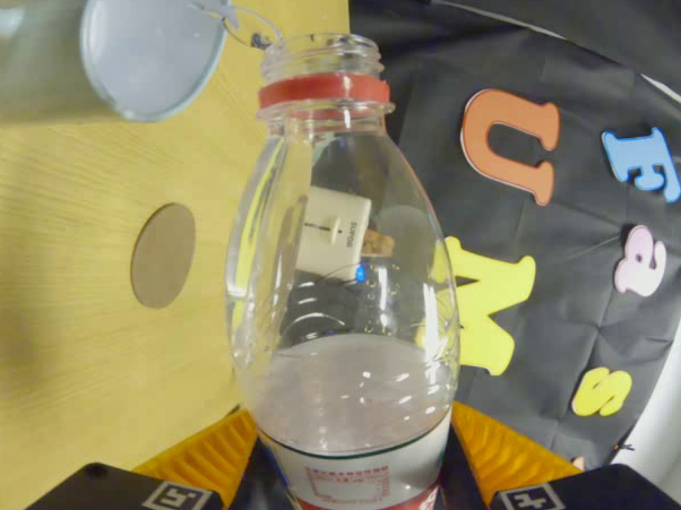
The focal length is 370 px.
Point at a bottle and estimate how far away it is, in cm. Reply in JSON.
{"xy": [338, 269], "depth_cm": 8.2}
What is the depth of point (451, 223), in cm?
86.0
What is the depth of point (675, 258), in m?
0.993
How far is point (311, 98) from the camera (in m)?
0.081
